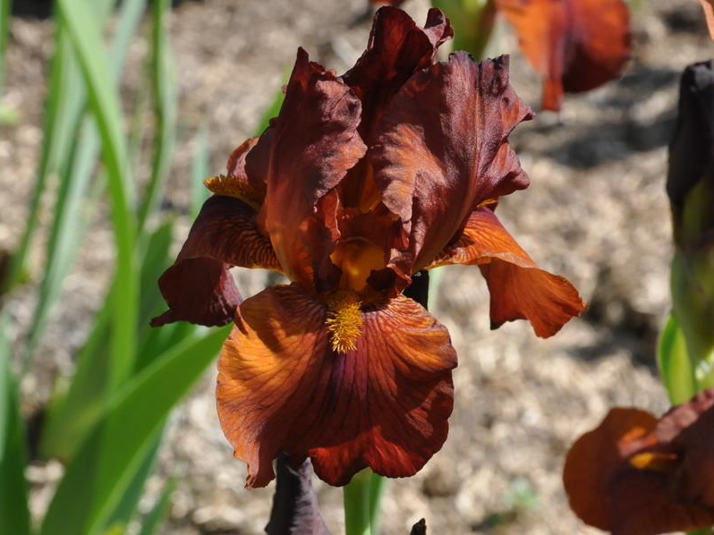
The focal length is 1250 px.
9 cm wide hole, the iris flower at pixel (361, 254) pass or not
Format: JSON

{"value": false}

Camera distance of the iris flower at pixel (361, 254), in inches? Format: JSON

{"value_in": 12.9}

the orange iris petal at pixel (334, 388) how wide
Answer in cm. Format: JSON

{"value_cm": 5.5}

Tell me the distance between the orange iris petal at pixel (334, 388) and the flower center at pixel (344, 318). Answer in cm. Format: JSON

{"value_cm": 2.1}

